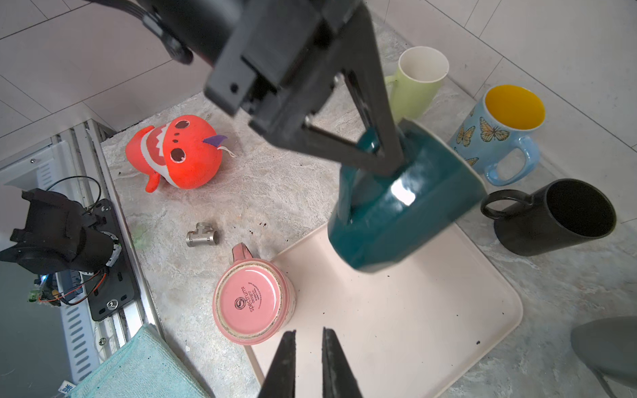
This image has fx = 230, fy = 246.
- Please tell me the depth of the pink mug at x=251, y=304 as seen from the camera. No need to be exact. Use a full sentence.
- The distance from the camera to the pink mug at x=251, y=304 is 242mm.
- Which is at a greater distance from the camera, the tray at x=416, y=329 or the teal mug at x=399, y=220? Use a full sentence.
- From the camera's viewpoint, the farther of the tray at x=416, y=329 and the teal mug at x=399, y=220 is the tray.
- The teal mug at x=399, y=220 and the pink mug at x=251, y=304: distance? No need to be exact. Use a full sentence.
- Between the teal mug at x=399, y=220 and the pink mug at x=251, y=304, the distance is 180mm.
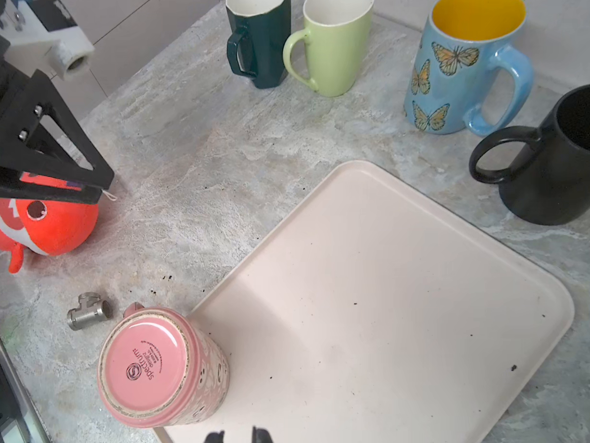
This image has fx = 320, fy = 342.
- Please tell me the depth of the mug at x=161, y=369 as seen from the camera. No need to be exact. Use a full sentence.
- The distance from the camera to the mug at x=161, y=369 is 222mm.
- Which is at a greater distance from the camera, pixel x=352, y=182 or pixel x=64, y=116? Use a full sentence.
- From the camera's viewpoint, the farther of pixel x=352, y=182 and pixel x=64, y=116 is pixel x=352, y=182.
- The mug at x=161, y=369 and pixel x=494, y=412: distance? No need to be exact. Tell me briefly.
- Between the mug at x=161, y=369 and pixel x=494, y=412, the distance is 293mm.
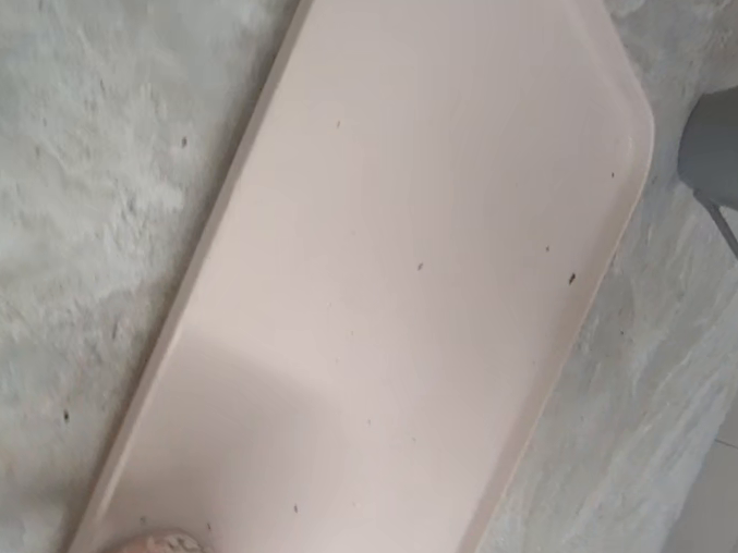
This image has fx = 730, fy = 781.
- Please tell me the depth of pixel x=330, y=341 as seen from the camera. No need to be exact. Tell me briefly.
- The distance from the camera to pixel x=330, y=341 is 306mm.
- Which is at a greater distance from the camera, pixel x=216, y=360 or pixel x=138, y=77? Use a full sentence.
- From the camera's viewpoint, the farther of pixel x=216, y=360 and pixel x=138, y=77 is pixel x=216, y=360.
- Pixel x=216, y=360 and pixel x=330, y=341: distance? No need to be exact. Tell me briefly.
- Between pixel x=216, y=360 and pixel x=330, y=341, the distance is 60mm.
